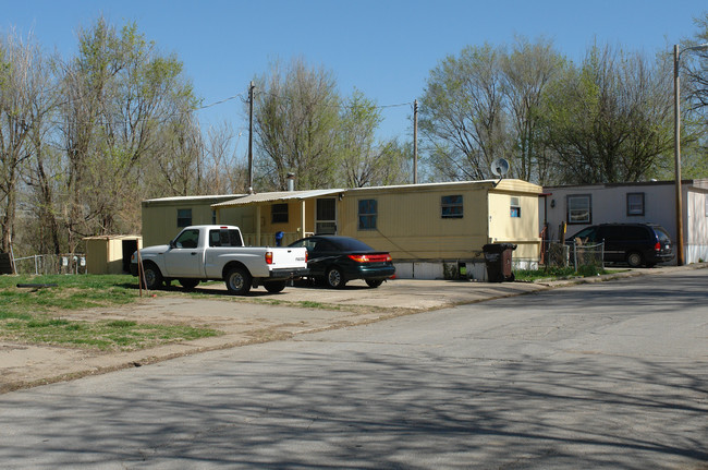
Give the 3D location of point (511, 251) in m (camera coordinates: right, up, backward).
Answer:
(4.82, -0.50, -22.05)

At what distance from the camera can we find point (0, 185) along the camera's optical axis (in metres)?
35.0

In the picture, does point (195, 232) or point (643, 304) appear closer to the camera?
point (643, 304)

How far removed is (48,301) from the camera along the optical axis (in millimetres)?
15484

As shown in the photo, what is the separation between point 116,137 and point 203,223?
12348 millimetres

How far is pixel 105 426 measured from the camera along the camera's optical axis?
6074 millimetres

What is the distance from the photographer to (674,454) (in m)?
5.12

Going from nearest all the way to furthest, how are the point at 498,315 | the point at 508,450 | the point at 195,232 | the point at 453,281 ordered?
the point at 508,450 < the point at 498,315 < the point at 195,232 < the point at 453,281

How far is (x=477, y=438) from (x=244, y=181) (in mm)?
42403

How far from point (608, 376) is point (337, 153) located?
119ft

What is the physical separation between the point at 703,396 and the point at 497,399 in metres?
1.95

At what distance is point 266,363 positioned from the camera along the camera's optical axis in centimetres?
910

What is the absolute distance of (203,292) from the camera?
62.4 ft

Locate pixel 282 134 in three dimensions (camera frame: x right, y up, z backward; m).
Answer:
(-4.25, 5.97, -42.91)

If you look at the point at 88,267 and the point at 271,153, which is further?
the point at 271,153

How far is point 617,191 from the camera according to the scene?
1277 inches

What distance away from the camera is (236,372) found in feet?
28.0

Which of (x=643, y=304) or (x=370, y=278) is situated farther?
(x=370, y=278)

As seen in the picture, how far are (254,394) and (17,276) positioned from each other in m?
19.7

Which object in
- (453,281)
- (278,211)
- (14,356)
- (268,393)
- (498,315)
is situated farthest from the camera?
(278,211)

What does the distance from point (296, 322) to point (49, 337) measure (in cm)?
427

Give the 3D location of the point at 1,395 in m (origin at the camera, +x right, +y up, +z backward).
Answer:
(-3.71, -1.69, -7.59)

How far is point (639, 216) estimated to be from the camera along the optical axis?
3209cm
